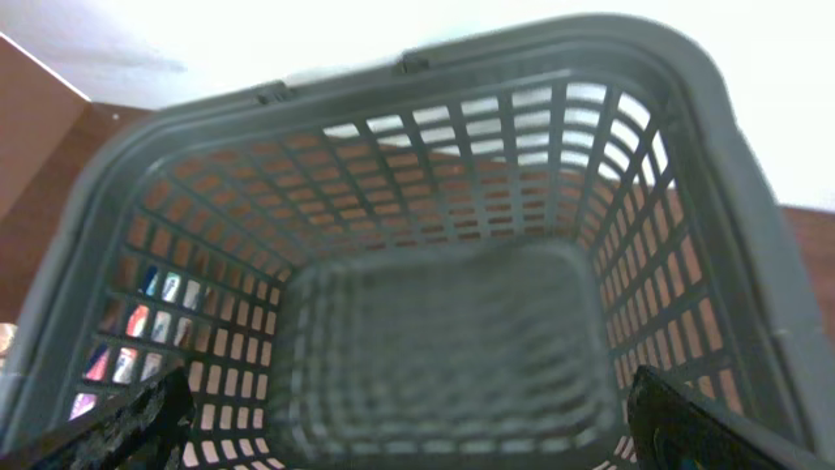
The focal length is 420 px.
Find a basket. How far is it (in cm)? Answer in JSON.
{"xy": [410, 242], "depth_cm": 48.9}
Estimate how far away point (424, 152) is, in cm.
35.7
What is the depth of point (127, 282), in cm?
33.1
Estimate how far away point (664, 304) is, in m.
0.280
